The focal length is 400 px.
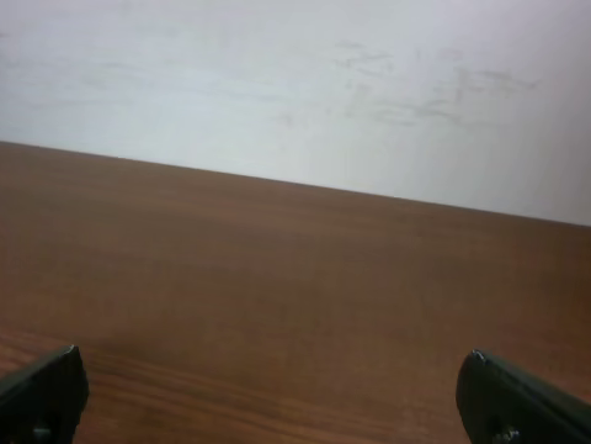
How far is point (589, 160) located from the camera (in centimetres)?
56.8

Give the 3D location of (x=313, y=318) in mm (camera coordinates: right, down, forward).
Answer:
(16, 88, 367)

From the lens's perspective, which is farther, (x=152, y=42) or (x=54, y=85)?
(x=54, y=85)

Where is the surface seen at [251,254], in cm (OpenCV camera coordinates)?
(-4.9, 3.6, 44.6)

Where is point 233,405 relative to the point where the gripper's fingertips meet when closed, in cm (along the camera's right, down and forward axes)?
(-3.8, 9.5, 18.5)

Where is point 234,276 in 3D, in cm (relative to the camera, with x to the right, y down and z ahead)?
(-6.3, 5.6, 40.7)

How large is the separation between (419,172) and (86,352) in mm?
490

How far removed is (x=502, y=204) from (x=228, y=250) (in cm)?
42.2

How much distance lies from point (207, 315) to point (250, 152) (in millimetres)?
323

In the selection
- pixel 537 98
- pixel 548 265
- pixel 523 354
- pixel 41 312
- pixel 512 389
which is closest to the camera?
pixel 512 389

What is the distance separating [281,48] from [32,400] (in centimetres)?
54.4

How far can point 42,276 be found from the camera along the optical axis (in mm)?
371

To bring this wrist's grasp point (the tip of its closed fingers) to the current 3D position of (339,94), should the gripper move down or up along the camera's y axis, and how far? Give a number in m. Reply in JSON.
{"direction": "up", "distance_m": 0.213}

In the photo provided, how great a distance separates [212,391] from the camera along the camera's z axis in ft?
0.94

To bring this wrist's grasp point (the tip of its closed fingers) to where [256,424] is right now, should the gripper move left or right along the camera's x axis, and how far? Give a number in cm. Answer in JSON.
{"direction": "left", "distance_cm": 2.1}

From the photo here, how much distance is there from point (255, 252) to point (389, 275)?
149 mm

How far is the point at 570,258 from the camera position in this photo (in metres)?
0.52

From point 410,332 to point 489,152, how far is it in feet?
1.10

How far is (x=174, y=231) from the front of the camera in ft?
1.54

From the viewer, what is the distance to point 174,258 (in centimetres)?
42.2

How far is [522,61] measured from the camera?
52.1cm

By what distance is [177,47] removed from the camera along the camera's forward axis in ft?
1.82

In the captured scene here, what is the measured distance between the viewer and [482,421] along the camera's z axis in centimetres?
8.8

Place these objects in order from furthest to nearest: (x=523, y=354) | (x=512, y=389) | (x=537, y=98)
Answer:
1. (x=537, y=98)
2. (x=523, y=354)
3. (x=512, y=389)

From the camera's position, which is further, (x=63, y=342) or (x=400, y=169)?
(x=400, y=169)

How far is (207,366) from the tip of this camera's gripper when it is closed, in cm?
23.3
